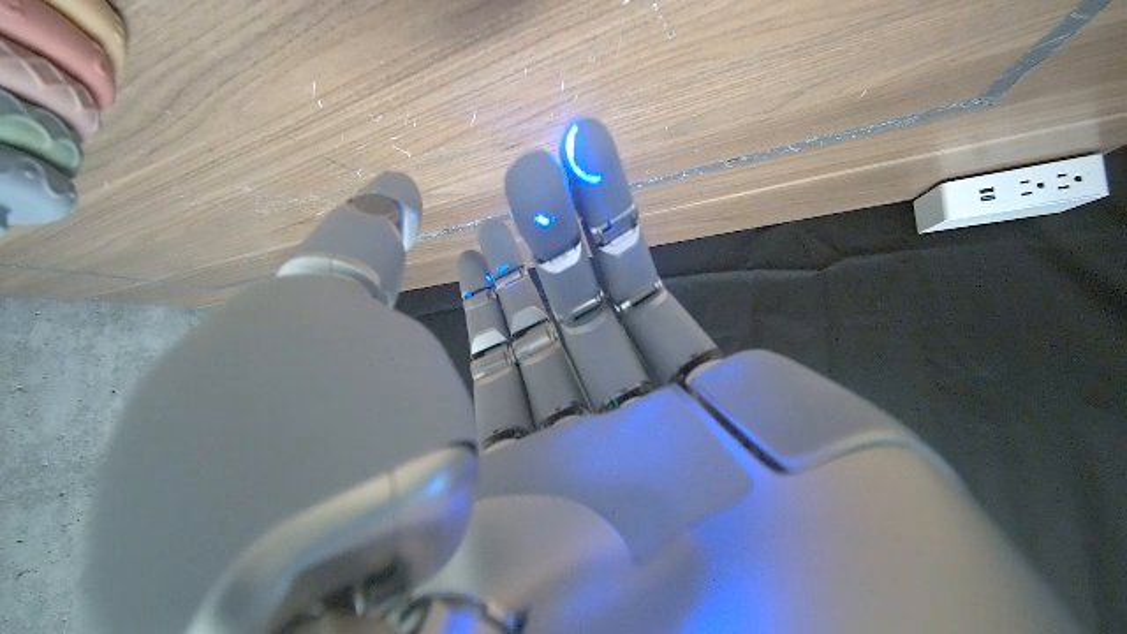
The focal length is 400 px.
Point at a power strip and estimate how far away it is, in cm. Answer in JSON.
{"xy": [964, 196], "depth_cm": 46.3}
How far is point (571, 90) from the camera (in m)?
0.256
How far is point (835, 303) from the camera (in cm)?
55.6
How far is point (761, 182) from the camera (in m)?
0.428
